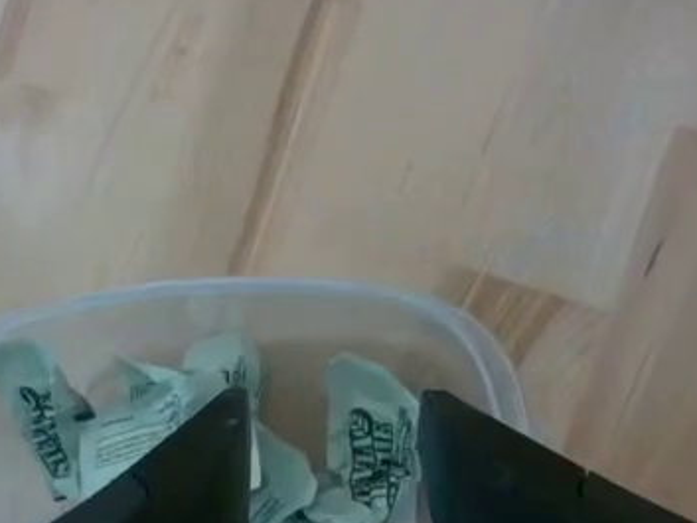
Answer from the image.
For the fingers to line up with the pale green packet at pixel (16, 362), the hand should shift 0.078 m left.
In the gripper's forward direction, the gap from the tips to the pale green packet at pixel (16, 362) measures 0.053 m.
